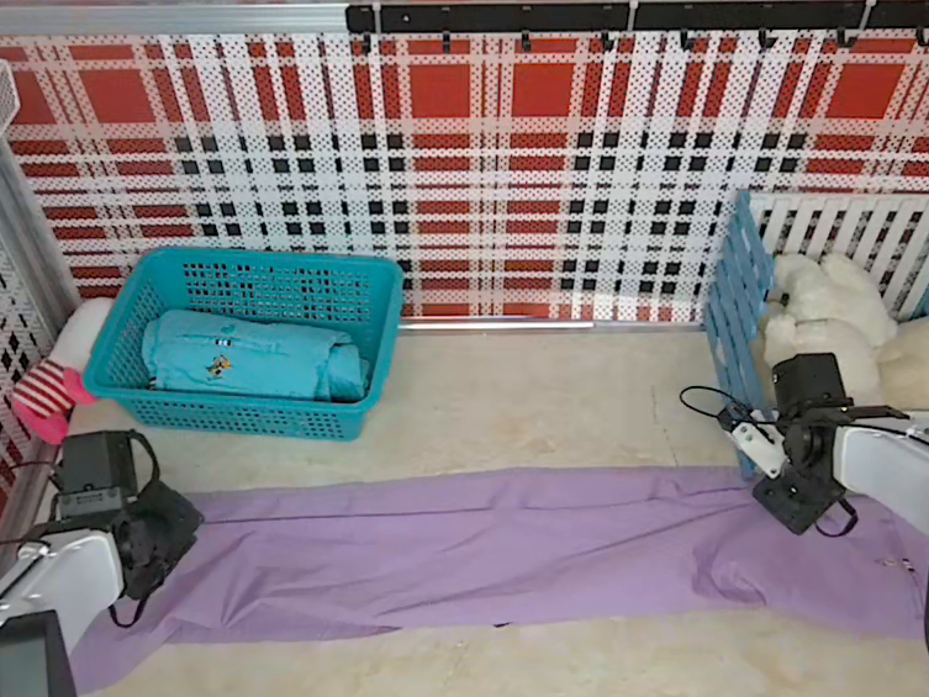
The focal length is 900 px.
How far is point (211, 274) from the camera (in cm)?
121.0
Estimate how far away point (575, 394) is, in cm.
117.2
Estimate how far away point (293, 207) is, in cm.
115.3
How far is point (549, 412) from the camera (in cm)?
116.1
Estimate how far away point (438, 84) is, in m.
1.01
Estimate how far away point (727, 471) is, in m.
1.08
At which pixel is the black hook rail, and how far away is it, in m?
(850, 16), 0.906 m
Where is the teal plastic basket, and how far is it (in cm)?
(196, 342), 110.0 cm
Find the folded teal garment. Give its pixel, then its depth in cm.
(196, 348), 109.8 cm
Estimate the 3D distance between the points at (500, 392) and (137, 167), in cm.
52.5
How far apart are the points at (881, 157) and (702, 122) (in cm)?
22.4
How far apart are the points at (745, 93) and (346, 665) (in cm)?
76.7
